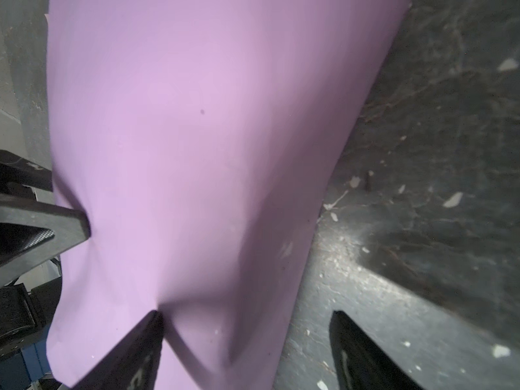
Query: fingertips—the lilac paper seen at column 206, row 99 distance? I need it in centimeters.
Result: 8.3
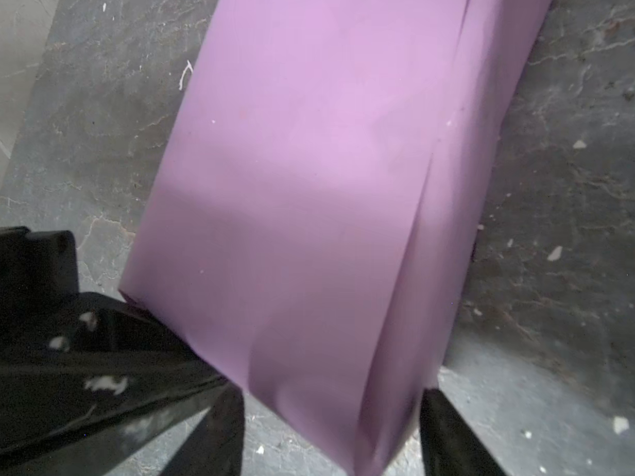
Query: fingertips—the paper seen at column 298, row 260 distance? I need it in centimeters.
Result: 3.9
